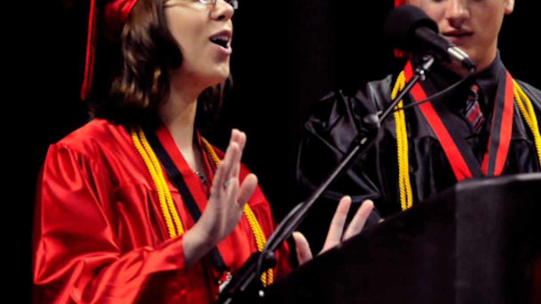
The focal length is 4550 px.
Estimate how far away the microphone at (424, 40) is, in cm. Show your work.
Edges: (384, 32), (473, 62)
True span across the view: about 14.3 cm
Span in the image = sqrt((473 - 384)^2 + (62 - 32)^2) = 94 px
Depth = focal length * true span / span in the image = 4550 * 14.3 / 94 = 692.2 cm
